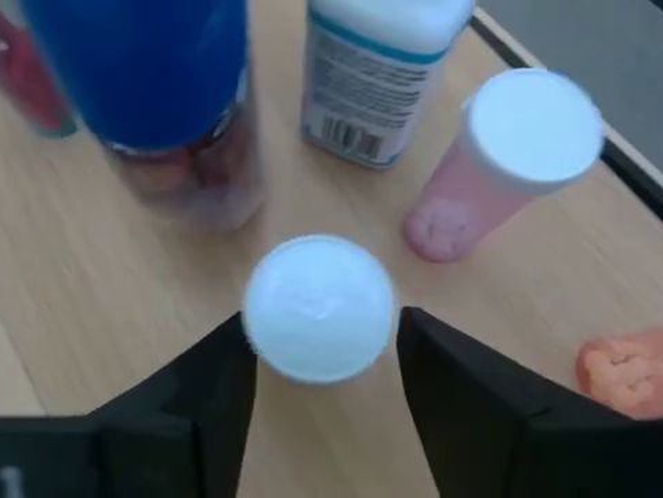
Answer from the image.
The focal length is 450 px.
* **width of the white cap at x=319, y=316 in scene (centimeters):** 2.5
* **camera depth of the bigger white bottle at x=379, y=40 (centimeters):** 10.2
